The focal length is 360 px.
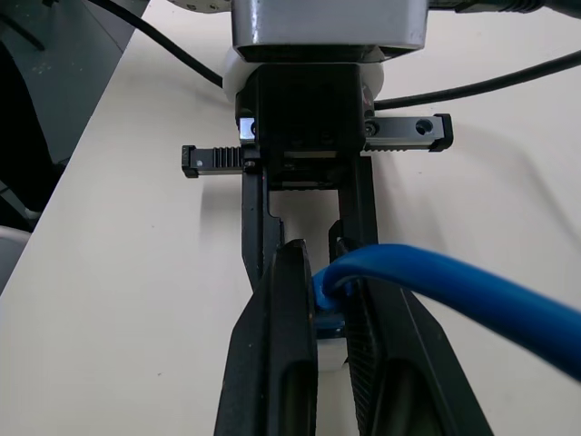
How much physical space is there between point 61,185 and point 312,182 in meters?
0.159

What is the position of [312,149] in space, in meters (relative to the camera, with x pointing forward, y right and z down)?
(0.121, 0.009, -0.024)

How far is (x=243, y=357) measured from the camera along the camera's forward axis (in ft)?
0.206

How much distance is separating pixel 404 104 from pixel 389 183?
0.161ft

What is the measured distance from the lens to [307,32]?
2.88 inches

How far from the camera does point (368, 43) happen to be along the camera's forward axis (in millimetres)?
74

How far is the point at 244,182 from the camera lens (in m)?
0.135

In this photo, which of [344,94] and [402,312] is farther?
[344,94]

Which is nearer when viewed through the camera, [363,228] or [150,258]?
[363,228]

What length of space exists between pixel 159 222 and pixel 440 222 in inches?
6.05

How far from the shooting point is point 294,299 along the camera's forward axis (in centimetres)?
6.9

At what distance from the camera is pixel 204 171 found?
0.159m

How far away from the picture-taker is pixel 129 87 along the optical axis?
24.0cm

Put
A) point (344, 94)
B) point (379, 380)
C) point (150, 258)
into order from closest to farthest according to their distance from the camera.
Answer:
point (379, 380), point (344, 94), point (150, 258)

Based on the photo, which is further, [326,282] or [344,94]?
[344,94]

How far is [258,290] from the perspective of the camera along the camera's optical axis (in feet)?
0.249

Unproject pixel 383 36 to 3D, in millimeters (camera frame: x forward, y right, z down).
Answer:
(74, 20, -38)

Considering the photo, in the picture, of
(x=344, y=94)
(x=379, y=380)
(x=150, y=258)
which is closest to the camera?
(x=379, y=380)

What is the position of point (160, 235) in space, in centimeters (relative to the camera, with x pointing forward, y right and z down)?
(19.1, -6.7, 0.8)

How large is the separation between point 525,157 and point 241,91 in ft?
0.600

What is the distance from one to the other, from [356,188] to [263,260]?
1.67 inches

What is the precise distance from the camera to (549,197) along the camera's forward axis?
20.6cm
